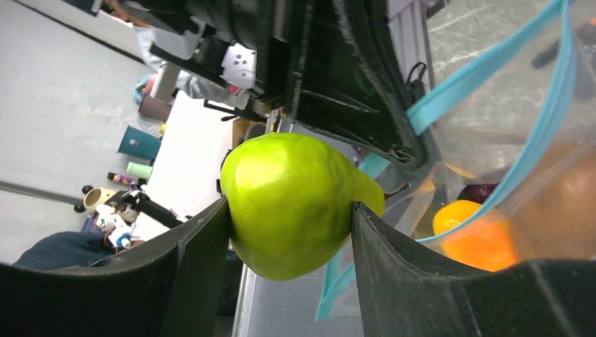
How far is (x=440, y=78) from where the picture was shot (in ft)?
1.56

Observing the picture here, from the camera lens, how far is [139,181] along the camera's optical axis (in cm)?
248.4

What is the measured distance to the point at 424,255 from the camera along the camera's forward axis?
0.08m

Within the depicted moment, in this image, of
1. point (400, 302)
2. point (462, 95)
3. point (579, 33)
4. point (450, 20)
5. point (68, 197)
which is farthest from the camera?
point (68, 197)

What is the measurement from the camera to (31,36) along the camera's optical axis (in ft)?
8.34

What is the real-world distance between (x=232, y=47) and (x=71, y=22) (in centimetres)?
321.5

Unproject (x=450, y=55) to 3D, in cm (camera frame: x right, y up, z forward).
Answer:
(23.1, 17.6, 47.4)

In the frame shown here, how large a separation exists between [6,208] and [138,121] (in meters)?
1.14

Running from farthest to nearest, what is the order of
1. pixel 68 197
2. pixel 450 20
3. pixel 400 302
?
pixel 68 197
pixel 450 20
pixel 400 302

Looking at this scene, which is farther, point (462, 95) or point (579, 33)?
point (579, 33)

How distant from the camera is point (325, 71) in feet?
0.58

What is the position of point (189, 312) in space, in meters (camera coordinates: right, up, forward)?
(-0.033, -0.041, 0.086)

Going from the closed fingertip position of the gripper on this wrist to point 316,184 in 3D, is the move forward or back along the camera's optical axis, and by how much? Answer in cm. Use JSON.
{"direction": "back", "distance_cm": 2.3}

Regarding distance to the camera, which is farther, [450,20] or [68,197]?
[68,197]

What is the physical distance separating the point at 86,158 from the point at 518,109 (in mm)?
2999

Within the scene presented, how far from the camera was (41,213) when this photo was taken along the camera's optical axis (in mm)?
2325

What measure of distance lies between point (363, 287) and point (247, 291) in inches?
27.18

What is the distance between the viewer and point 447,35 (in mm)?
494

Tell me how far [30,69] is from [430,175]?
10.734 ft

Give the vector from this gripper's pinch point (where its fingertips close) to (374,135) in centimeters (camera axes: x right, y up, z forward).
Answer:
(4.7, 3.7, 2.8)

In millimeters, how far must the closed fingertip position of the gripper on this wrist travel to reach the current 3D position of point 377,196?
49

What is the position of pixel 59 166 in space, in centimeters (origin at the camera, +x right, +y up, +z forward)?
(-196.3, 0.8, 242.4)

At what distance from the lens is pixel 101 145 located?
2.61 m

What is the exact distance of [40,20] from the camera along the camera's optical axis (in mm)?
2606

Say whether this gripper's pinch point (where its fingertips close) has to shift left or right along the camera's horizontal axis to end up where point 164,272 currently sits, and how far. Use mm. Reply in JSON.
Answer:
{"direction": "left", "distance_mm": 27}

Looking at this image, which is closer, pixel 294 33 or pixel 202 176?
pixel 294 33

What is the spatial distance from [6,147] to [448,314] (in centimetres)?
318.3
